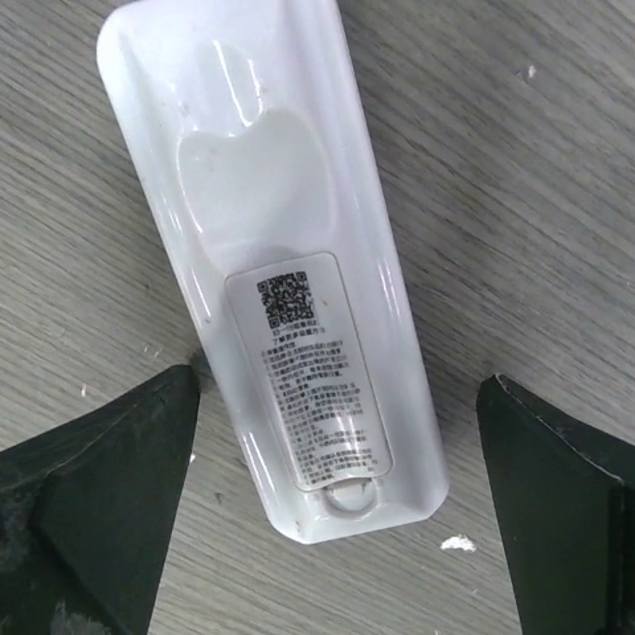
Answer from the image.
measured fingertip distance to the white remote control at 273,238: 5 cm
